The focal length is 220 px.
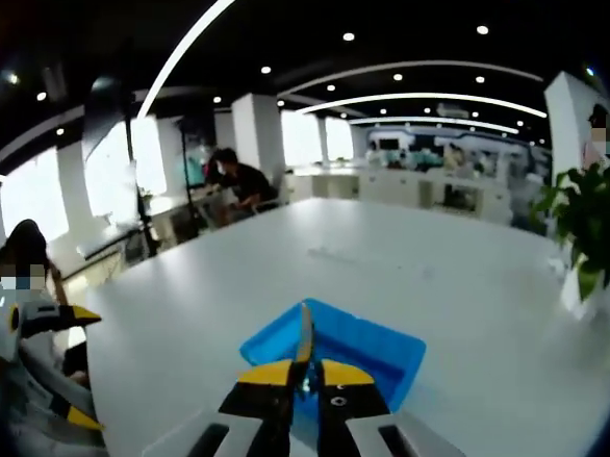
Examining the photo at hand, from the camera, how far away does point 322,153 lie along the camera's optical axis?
538.2 cm

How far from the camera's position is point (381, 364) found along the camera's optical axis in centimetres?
21.7

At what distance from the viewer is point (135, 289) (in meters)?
0.428

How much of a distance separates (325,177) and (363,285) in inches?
120.64

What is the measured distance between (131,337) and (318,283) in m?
0.378

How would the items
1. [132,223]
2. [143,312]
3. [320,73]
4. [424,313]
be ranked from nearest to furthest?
[424,313]
[143,312]
[132,223]
[320,73]

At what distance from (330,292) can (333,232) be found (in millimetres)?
310

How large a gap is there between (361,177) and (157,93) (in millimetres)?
3367

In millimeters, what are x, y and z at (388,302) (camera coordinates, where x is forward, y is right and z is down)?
(336, 141, 121)

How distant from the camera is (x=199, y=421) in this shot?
1.60 inches

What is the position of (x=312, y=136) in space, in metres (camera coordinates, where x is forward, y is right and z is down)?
(5.273, 0.195, -2.333)

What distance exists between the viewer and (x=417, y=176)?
2189 millimetres

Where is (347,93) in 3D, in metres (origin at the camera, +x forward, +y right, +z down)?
(4.078, 0.893, -2.954)

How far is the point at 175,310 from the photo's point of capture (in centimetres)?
35.2

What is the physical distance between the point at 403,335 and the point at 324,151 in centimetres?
546.3

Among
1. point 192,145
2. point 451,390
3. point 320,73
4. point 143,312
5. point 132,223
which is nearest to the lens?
point 451,390

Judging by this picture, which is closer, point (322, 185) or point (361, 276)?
point (361, 276)

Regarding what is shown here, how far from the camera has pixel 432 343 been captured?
0.775ft

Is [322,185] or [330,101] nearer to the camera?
[322,185]

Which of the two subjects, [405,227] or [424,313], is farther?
[405,227]

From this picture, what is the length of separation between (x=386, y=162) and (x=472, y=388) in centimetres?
504.1

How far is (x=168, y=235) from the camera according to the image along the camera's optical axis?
7.875 ft

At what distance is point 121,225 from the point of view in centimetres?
69.1
